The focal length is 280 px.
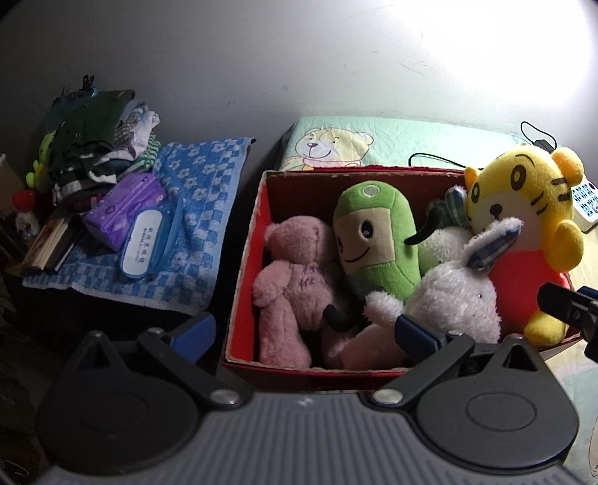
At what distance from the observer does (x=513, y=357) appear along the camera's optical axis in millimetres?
74

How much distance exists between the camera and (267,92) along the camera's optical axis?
579mm

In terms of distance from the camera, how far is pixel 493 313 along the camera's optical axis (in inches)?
5.98

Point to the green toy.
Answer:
[374, 239]

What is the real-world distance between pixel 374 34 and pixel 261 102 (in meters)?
0.312

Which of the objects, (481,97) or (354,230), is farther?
(481,97)

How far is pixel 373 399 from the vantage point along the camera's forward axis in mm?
59

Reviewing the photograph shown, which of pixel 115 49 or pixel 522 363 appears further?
pixel 115 49

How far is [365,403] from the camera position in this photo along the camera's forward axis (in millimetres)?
58

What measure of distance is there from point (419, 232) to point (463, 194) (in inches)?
3.23

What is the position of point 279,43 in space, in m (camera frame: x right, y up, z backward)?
(-0.063, 0.440, -0.478)

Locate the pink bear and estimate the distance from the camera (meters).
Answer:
(295,276), 0.239 meters

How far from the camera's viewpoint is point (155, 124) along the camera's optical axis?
562mm

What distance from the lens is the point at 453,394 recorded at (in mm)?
55

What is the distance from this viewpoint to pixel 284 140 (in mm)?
686

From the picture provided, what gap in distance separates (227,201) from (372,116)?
1.304 ft

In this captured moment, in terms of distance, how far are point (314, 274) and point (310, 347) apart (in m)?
0.066

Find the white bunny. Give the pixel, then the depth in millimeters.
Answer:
(454, 295), 155 millimeters

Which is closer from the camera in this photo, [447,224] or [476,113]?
[447,224]

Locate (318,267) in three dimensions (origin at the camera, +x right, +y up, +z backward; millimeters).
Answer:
(9, -17, -248)
